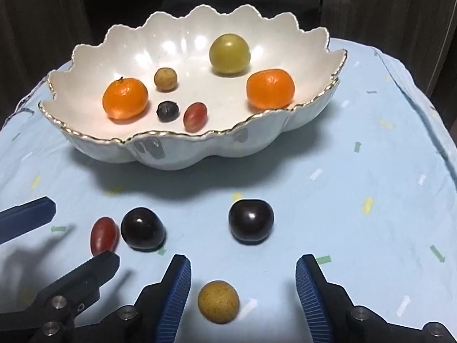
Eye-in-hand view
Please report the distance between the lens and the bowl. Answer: 14.9 cm
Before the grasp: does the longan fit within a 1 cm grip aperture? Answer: no
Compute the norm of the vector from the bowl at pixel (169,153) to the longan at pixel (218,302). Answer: 8.5 cm
